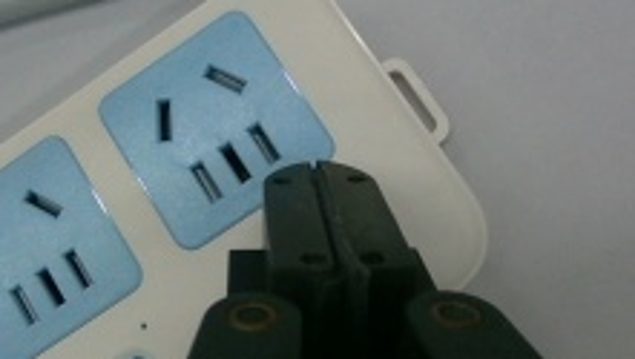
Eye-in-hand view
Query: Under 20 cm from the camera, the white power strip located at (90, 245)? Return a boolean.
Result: true
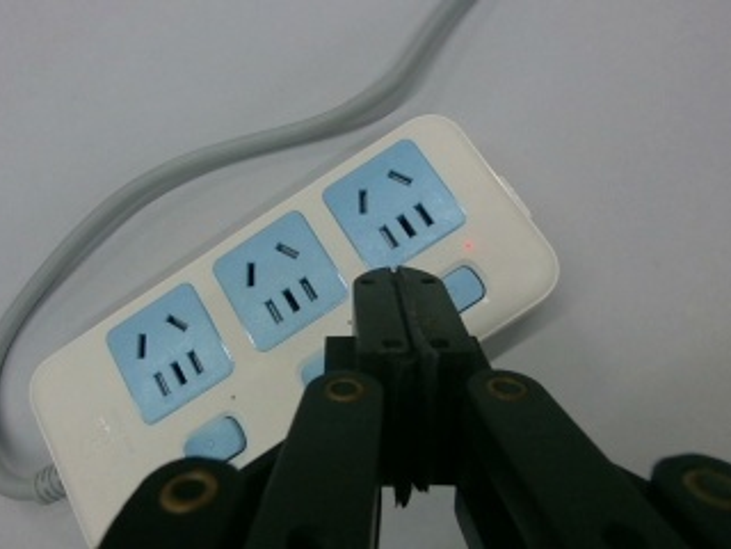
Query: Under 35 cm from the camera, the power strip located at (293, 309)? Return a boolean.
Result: true
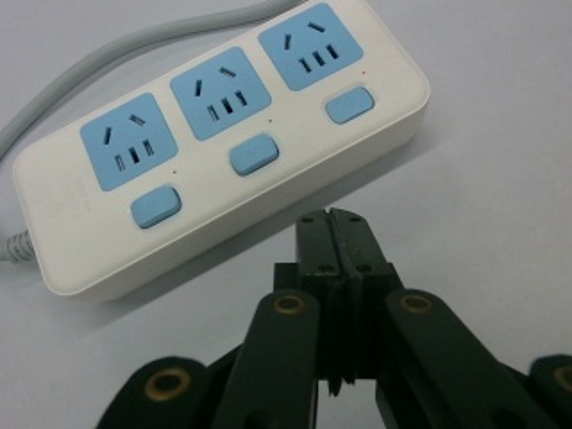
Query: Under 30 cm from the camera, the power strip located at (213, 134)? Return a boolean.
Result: true
